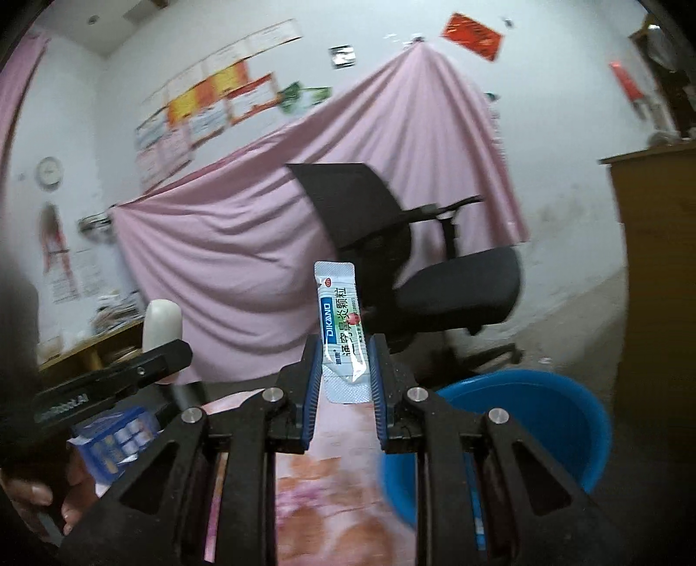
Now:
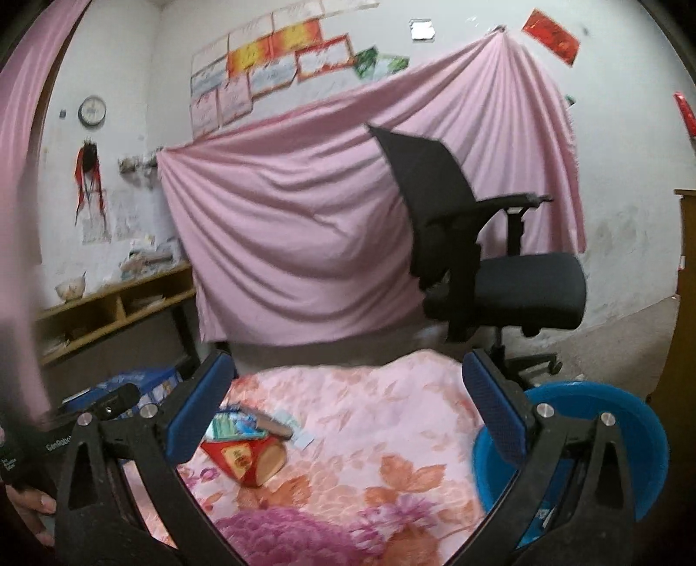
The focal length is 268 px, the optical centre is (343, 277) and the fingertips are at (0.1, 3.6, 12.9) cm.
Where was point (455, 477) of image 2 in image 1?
[349, 467]
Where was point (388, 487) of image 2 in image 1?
[293, 476]
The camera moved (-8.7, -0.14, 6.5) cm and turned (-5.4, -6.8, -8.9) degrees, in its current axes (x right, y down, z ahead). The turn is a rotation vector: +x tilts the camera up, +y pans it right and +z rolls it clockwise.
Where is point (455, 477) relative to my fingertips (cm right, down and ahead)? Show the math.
In image 1: (349, 467)
Lens distortion: too large to triangulate
Depth ≈ 15.8 cm
Right of the camera ≈ 9.1 cm
Down from the camera ≈ 16.2 cm
Offset = (right, down, depth) − fingertips = (9.1, 16.2, 15.8) − (0.1, 3.6, 12.9) = (9.0, 12.6, 2.9) cm
Between the fingers? no
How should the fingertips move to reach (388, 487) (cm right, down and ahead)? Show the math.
In image 1: (293, 476)
Lens distortion: too large to triangulate
Depth ≈ 16.4 cm
Right of the camera ≈ 3.6 cm
Down from the camera ≈ 16.8 cm
Offset = (right, down, depth) − fingertips = (3.6, 16.8, 16.4) − (0.1, 3.6, 12.9) = (3.5, 13.2, 3.5) cm
Between the fingers? no
